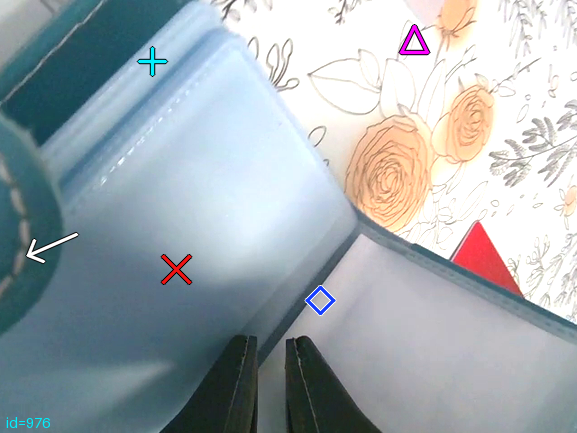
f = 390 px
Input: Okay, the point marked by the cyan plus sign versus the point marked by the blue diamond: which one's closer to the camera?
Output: point marked by the cyan plus sign
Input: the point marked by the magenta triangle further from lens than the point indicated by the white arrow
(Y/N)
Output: Y
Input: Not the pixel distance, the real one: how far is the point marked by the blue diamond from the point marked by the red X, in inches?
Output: 1.6
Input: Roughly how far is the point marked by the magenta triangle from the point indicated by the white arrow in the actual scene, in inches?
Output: 4.4
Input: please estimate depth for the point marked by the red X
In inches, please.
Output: 2.9
